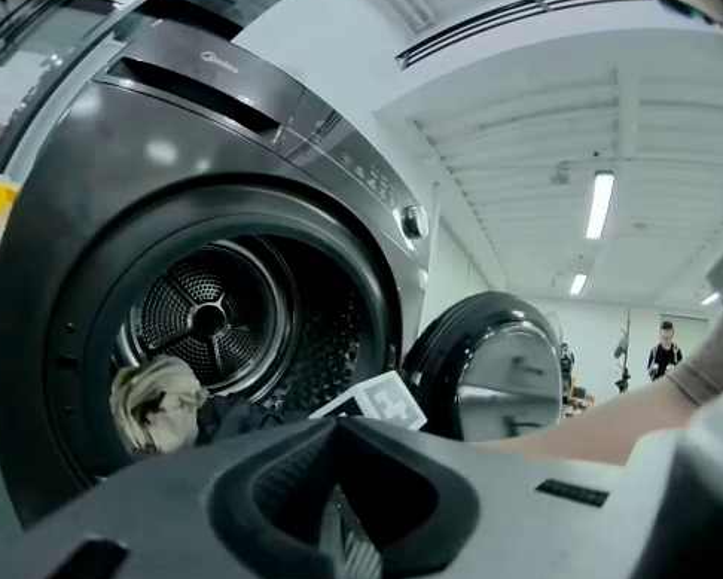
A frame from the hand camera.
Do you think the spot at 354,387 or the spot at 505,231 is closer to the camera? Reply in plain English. Of the spot at 354,387 and the spot at 505,231, the one in front from the camera's view is the spot at 354,387.
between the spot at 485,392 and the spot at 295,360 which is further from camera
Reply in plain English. Of the spot at 485,392 and the spot at 295,360, the more remote from the camera is the spot at 295,360.
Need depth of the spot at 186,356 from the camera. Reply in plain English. The spot at 186,356 is at a depth of 0.504 m.
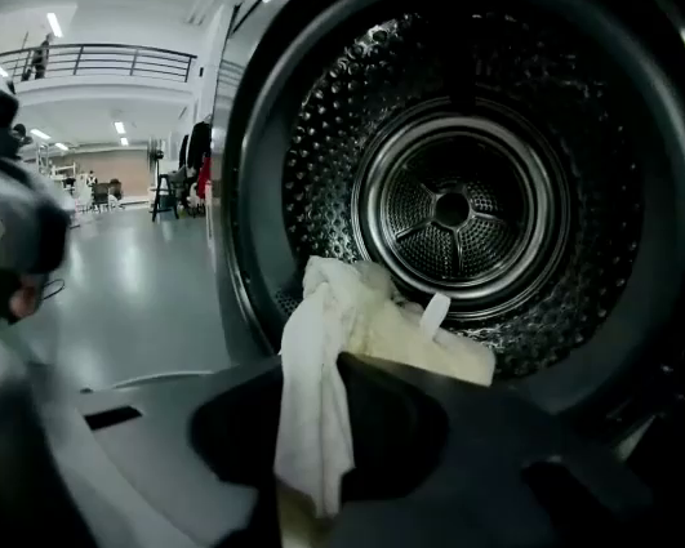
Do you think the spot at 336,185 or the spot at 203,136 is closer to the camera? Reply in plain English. Of the spot at 336,185 and the spot at 203,136, the one in front from the camera's view is the spot at 336,185.
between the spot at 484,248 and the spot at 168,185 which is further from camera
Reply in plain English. Of the spot at 484,248 and the spot at 168,185, the more remote from the camera is the spot at 168,185.
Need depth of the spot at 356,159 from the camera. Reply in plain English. The spot at 356,159 is at a depth of 0.512 m.
